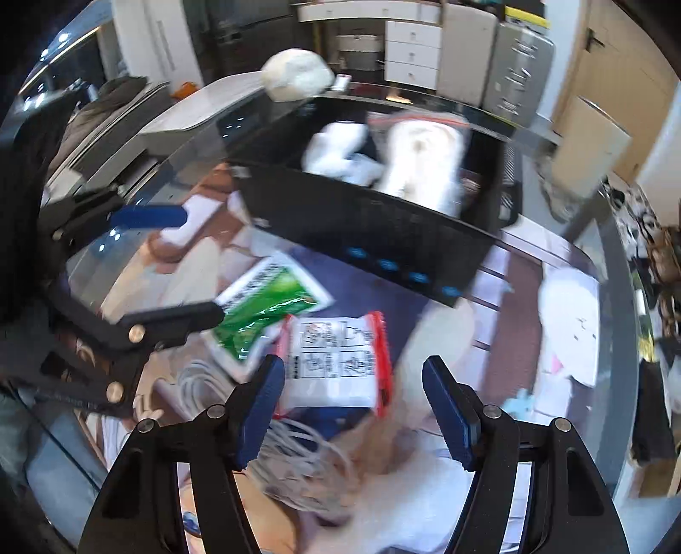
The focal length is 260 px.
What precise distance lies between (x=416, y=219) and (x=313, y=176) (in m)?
0.058

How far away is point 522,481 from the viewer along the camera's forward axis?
108 mm

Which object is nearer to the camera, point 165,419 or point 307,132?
point 165,419

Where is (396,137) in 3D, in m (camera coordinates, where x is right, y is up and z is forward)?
(0.031, 0.111, 0.159)

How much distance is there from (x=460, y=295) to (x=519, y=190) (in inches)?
7.24

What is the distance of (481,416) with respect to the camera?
0.072 meters

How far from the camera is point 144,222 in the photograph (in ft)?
0.406

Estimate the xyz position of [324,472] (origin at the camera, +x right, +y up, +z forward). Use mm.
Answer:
(-16, -99, 122)

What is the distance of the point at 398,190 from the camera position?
155 mm

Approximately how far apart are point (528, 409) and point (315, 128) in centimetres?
28.9

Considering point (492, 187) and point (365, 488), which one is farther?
point (492, 187)

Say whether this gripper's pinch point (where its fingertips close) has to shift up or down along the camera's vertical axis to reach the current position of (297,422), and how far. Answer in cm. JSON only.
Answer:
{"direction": "down", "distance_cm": 3.5}

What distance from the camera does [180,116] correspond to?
0.651 meters

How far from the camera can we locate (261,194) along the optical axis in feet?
0.527

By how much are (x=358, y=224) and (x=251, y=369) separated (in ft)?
0.357

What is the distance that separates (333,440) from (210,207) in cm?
23.4

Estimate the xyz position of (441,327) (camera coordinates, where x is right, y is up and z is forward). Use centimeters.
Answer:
(5.6, -2.1, 16.1)

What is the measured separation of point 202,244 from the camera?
0.202 meters

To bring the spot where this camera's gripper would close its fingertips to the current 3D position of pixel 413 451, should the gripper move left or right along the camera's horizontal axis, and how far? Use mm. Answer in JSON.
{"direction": "right", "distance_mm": 33}

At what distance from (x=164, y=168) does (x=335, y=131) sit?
307mm

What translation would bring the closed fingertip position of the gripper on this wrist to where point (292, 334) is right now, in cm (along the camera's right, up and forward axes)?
(-3.4, 1.6, 0.8)

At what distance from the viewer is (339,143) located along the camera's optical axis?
185 mm

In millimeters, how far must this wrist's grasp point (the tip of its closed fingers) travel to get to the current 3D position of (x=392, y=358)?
33

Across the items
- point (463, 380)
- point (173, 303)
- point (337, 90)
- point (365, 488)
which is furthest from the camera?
point (337, 90)

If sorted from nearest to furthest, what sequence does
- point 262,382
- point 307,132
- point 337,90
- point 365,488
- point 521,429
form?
point 521,429
point 262,382
point 365,488
point 307,132
point 337,90

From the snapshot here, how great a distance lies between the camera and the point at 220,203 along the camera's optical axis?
22.6cm

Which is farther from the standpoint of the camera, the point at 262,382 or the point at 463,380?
the point at 463,380
